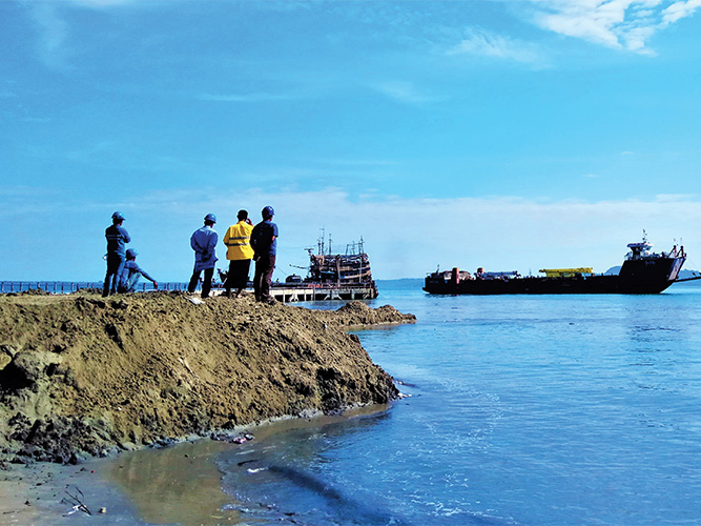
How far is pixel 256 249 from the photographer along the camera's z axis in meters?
11.1

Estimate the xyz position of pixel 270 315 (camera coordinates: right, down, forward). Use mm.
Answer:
(-1453, 952, 10905)

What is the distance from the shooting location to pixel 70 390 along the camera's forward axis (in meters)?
7.37

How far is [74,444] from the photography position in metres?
6.84

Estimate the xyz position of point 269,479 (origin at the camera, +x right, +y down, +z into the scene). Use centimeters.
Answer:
(-88, 235, 649)

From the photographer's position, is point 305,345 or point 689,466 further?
point 305,345

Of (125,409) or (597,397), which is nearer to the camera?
(125,409)

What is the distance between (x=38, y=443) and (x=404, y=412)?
5456 mm

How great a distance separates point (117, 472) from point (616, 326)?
1259 inches

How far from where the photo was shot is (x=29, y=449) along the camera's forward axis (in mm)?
6622

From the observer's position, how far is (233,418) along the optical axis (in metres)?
8.32

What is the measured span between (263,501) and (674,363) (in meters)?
15.0

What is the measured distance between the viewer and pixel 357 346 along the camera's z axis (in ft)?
38.3

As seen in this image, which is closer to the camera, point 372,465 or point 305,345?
point 372,465

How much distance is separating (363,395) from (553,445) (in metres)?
3.50

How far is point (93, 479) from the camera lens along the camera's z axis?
616 cm

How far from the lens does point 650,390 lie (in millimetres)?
12068

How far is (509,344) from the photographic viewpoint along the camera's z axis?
913 inches

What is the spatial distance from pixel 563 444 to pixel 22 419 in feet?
21.9

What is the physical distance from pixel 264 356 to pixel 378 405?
225 cm

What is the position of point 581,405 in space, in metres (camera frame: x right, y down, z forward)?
(4.12, 2.54, 10.48)

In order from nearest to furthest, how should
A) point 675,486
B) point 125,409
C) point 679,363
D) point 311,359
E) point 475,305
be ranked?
point 675,486 → point 125,409 → point 311,359 → point 679,363 → point 475,305

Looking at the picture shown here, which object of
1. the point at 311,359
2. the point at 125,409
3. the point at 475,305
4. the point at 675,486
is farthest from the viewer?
the point at 475,305
